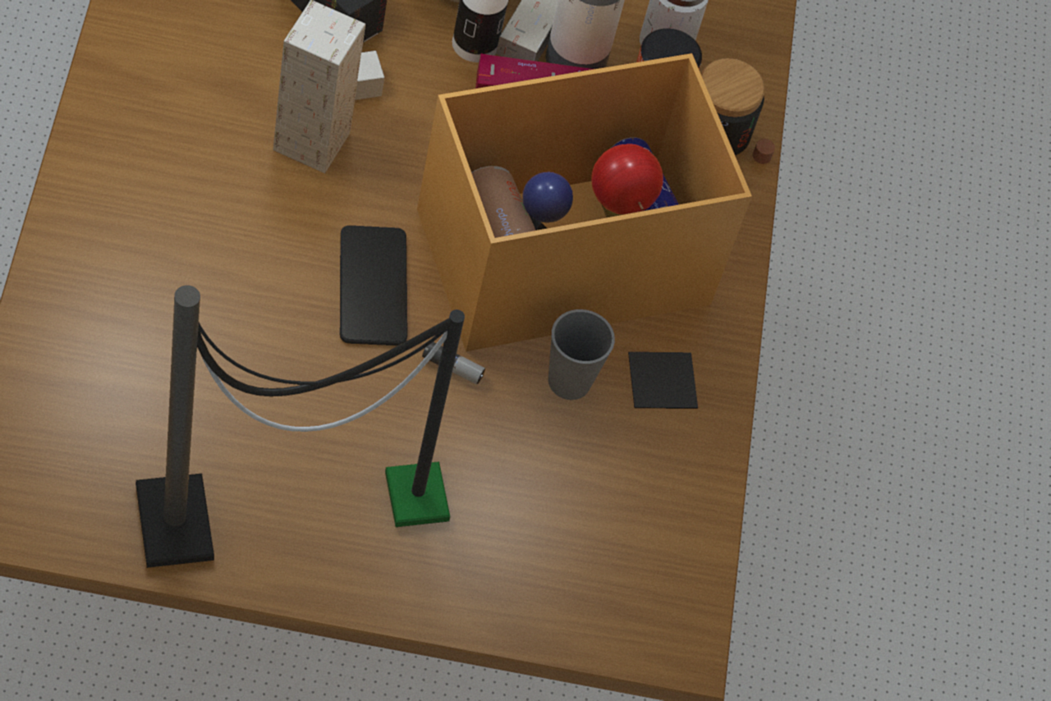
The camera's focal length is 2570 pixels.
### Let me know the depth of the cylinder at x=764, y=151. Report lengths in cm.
Depth: 309 centimeters.

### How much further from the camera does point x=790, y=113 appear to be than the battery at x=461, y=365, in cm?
Roughly 118 centimeters farther from the camera.

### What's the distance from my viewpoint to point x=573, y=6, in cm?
302 centimeters, roughly.

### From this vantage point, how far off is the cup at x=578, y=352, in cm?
Maybe 289 centimeters.

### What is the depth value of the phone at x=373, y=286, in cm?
Estimated at 292 centimeters.

